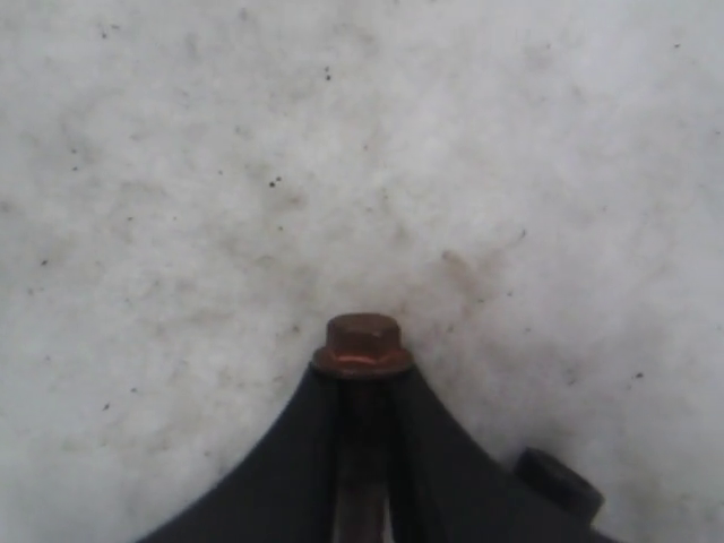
Q1. Which is nearer in depth, point (535, 326) or point (457, 436)?
A1. Point (457, 436)

Q2. how far point (506, 231) from the copper-coloured bolt seen at (362, 345)
A2. 42 millimetres

Q3. I'd like the distance from the camera to the copper-coloured bolt seen at (362, 345).
A3. 109 millimetres

Q4. Estimate the camera's range to point (506, 231).
A4. 124 millimetres

